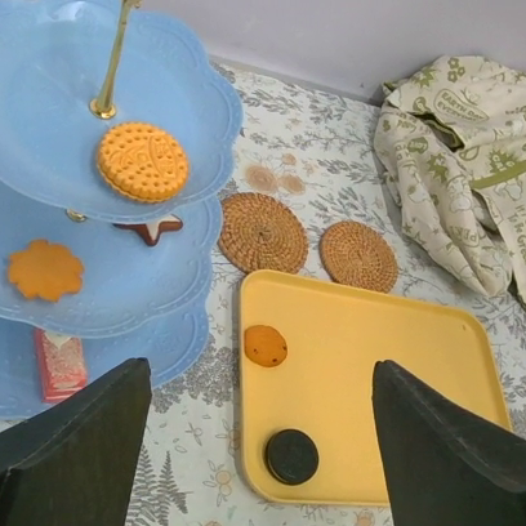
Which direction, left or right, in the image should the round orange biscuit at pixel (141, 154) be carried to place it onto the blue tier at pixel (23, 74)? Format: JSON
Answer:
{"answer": "left"}
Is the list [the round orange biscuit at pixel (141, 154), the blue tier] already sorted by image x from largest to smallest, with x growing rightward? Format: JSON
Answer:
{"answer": "yes"}
